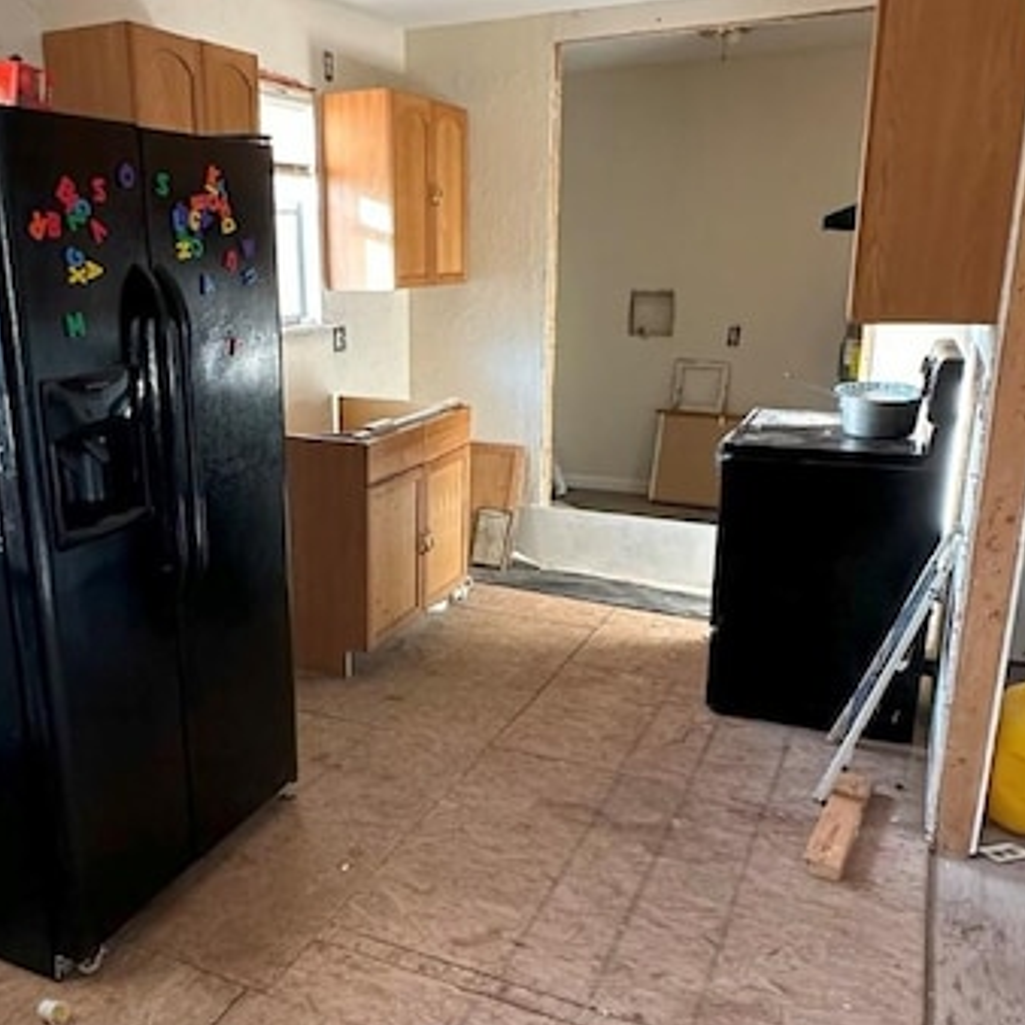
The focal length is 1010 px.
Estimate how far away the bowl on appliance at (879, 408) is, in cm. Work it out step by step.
Opposite edges: (836, 409), (921, 409)
Real span ≈ 27.1 cm
Apparent span = 921 - 836 = 85 px
Depth = focal length · real span / apparent span = 1010 · 27.1 / 85 = 322.0 cm
